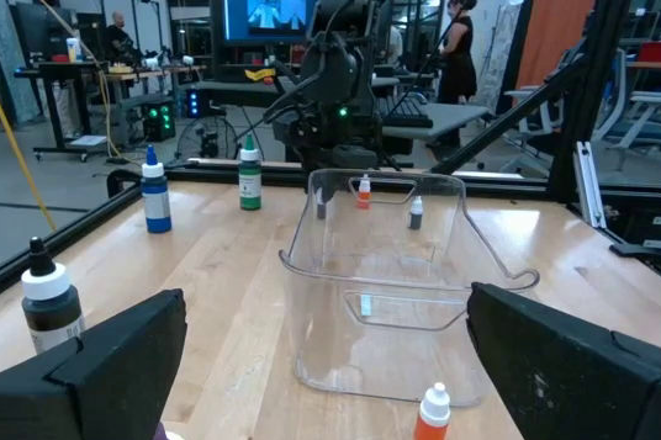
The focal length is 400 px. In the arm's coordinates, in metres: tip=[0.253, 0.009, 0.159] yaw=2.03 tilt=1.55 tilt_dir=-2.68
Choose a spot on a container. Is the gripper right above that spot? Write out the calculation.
Container: pixel (377, 355)
Going straight down, the gripper lands: below the image
Error right in the image ≈ 0.057 m
Error up in the image ≈ 0.137 m
Image right, in the arm's axes = (cos(yaw), sin(yaw)) = (cos(2.03), sin(2.03)) = (-0.443, 0.896)
Image up, in the arm's axes = (-sin(yaw), cos(yaw)) = (-0.896, -0.443)
Move = error right × image right + error up × image up = 0.057 × (-0.443, 0.896) + 0.137 × (-0.896, -0.443) = (-0.148, -0.010) m
Target = tip + move = (0.253, 0.009) + (-0.148, -0.010) = (0.105, -0.001) m
Distance to move = √((-0.148)² + (-0.010)²) = 0.148 m
Lined up (within 0.02 m)? 0.148 ≥ 0.02, so no
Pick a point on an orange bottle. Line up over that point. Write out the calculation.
Orange bottle: pixel (435, 404)
Going straight down, the gripper lands: below the image
Error right in the image ≈ 0.079 m
Error up in the image ≈ 0.085 m
Image right, in the arm's axes = (cos(yaw), sin(yaw)) = (cos(2.03), sin(2.03)) = (-0.443, 0.896)
Image up, in the arm's axes = (-sin(yaw), cos(yaw)) = (-0.896, -0.443)
Move = error right × image right + error up × image up = 0.079 × (-0.443, 0.896) + 0.085 × (-0.896, -0.443) = (-0.111, 0.033) m
Target = tip + move = (0.253, 0.009) + (-0.111, 0.033) = (0.142, 0.042) m
Distance to move = √((-0.111)² + 0.033²) = 0.116 m
Lined up before moving (within 0.02 m)? 0.116 ≥ 0.02, so no
